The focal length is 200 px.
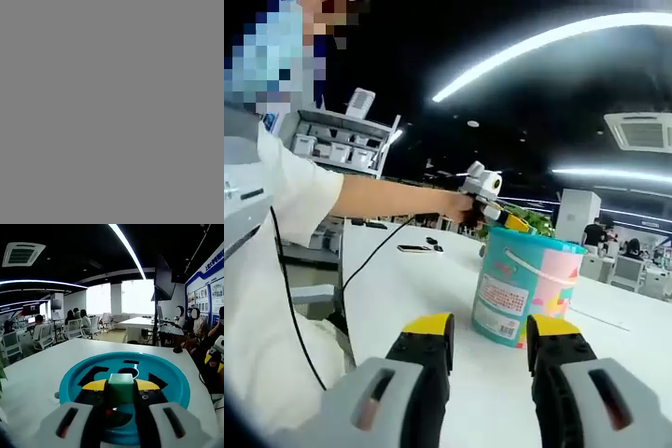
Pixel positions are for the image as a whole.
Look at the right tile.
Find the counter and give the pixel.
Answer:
(654, 345)

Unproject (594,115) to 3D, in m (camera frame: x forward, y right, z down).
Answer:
(1.774, 1.891, -1.519)

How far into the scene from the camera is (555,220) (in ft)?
17.22

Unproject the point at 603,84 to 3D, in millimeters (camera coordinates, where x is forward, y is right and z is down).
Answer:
(1194, 1579, -1574)

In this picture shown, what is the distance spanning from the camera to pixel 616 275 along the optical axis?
1809 mm

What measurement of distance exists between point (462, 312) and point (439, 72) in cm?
289.0

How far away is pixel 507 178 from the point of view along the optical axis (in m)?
5.43

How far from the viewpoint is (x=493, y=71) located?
184.6cm

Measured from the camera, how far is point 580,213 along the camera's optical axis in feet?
15.13

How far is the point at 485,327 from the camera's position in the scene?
324mm

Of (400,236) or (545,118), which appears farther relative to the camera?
(545,118)

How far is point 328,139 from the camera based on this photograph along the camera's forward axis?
2908 millimetres

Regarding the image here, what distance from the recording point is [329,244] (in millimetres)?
2391

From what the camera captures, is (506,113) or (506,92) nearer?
(506,92)

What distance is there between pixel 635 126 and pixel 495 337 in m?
2.67

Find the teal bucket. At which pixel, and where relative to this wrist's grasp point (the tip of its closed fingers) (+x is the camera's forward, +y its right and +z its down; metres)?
[522,292], offset (0.163, 0.084, 0.052)

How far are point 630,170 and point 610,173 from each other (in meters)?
0.49

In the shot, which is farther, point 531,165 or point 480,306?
point 531,165

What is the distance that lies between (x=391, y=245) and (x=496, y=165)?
4.86 m
